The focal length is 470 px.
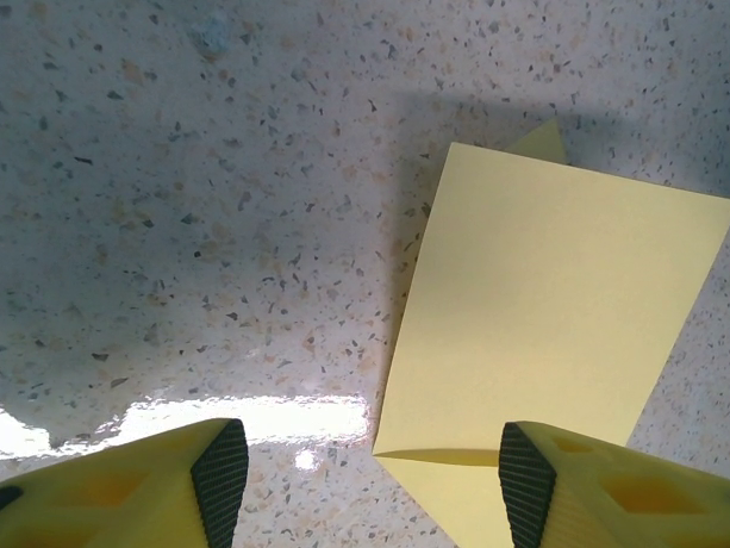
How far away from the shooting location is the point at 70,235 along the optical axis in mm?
99

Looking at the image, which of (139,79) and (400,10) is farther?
(400,10)

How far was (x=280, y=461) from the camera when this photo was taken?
13.4 centimetres

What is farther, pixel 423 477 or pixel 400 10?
pixel 423 477

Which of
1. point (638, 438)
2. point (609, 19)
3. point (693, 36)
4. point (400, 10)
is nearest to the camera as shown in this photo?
point (400, 10)

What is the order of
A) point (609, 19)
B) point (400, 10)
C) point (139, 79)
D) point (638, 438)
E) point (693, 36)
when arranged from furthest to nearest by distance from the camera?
point (638, 438)
point (693, 36)
point (609, 19)
point (400, 10)
point (139, 79)

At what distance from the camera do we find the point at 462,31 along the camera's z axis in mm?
132

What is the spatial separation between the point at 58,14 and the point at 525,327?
138 millimetres

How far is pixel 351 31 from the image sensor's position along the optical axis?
0.118 m

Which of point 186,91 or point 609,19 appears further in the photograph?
point 609,19

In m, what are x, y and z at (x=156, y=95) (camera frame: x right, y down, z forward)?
(-0.046, -0.039, 0.101)

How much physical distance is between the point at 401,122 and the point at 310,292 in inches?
2.12

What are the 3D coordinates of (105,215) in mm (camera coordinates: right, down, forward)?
(-57, -13, 101)

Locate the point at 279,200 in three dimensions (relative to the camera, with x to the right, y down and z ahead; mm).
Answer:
(-22, -19, 118)

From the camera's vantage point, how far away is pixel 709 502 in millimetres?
59

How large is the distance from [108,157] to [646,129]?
185 millimetres

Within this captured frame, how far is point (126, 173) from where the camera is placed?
102 mm

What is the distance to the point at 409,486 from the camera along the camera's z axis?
0.159 metres

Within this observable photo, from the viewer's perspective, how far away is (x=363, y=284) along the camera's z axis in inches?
5.30

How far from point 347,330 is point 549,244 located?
0.205ft

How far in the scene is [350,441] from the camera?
0.473 ft

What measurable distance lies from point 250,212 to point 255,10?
0.154 feet

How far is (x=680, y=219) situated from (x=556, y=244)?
38mm
